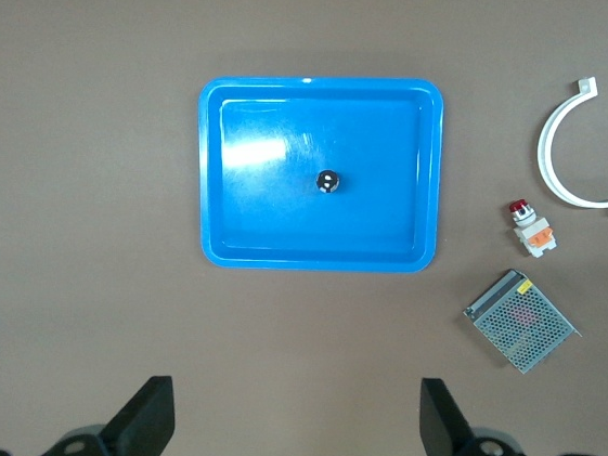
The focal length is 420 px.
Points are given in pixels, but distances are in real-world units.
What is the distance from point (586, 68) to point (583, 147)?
0.107 meters

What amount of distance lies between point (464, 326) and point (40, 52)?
0.736 metres

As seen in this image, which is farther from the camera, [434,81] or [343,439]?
[343,439]

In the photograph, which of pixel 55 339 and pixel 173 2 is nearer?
pixel 173 2

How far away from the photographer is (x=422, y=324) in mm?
623

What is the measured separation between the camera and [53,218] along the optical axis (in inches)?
25.57

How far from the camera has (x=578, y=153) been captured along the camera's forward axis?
0.578 meters

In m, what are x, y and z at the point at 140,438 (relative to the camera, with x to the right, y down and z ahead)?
(-0.049, 0.062, 0.124)

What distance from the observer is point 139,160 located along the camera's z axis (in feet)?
2.063

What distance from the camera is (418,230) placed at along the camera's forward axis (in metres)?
0.597

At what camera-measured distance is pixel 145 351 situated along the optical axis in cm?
66.2

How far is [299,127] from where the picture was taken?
23.81 inches

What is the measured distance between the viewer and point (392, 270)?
23.18 inches

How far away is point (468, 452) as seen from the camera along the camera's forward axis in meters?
0.101

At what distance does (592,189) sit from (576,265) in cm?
11.3

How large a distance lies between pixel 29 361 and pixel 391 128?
671 mm

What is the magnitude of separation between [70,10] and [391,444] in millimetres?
802

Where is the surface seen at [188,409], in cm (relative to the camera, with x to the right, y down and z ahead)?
(-18.5, 29.2, 66.9)

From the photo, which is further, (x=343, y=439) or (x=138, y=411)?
(x=343, y=439)

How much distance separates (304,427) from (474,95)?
56.1 cm

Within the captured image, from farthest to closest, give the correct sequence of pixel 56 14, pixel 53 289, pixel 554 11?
pixel 53 289 → pixel 56 14 → pixel 554 11

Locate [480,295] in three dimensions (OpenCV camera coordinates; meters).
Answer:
(0.264, 0.100, 0.611)

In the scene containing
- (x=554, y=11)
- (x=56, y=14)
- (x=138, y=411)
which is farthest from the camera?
(x=56, y=14)
